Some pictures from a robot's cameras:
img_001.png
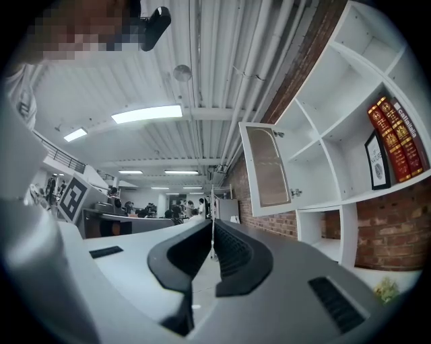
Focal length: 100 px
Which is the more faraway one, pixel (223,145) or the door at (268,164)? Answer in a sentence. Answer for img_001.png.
It's pixel (223,145).
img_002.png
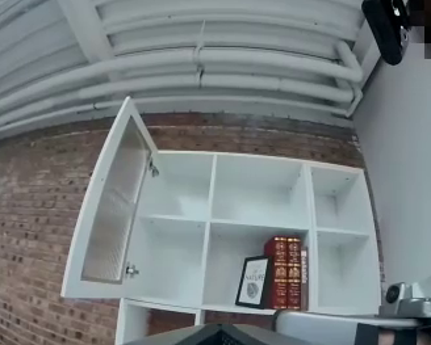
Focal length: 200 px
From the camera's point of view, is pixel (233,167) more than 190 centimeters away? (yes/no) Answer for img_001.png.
yes
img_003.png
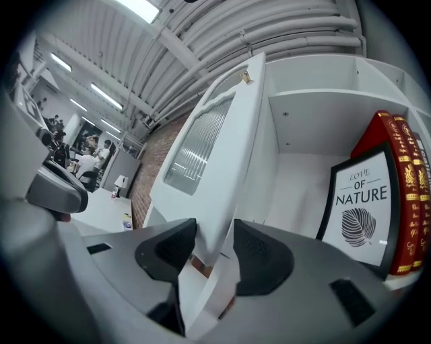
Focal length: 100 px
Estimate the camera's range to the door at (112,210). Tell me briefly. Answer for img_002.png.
Looks like 57 centimeters.
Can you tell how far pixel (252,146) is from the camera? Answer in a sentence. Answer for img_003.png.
I'd estimate 12 centimeters.
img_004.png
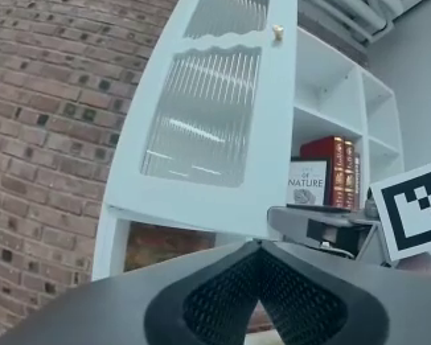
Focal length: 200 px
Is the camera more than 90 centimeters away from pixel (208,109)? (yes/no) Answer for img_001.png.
yes
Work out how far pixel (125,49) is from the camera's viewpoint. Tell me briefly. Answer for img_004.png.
68 centimeters or so.
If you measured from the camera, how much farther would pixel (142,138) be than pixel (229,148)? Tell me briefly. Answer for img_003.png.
Roughly 331 centimeters farther from the camera.
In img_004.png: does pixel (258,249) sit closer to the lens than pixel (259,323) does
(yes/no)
yes
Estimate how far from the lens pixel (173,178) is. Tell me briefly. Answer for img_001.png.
390 centimeters or so.
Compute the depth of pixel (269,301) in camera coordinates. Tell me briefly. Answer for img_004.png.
Close to 10 centimeters.
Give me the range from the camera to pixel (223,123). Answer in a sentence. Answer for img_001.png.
Pixel (223,123) sits about 199 centimeters away.
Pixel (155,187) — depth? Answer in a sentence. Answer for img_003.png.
That's 26 centimeters.
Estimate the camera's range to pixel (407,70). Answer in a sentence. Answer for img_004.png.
The depth is 81 centimeters.
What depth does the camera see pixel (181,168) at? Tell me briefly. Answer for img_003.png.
Maybe 21 centimeters.
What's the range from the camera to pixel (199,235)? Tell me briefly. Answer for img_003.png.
Somewhere near 10 centimeters.
